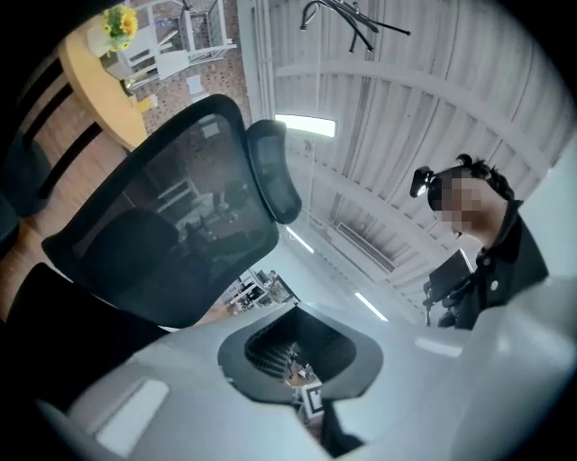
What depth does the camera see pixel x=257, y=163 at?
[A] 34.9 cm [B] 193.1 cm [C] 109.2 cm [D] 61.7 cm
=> [A]
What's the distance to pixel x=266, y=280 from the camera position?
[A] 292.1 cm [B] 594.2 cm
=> [A]
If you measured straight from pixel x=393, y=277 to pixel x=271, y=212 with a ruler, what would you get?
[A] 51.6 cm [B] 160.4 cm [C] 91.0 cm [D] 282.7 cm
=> [D]
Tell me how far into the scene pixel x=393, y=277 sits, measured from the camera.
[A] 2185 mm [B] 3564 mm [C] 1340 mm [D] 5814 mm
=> [A]
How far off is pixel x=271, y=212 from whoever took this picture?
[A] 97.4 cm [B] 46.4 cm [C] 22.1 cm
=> [B]
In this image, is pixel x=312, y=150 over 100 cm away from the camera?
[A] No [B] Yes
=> [B]
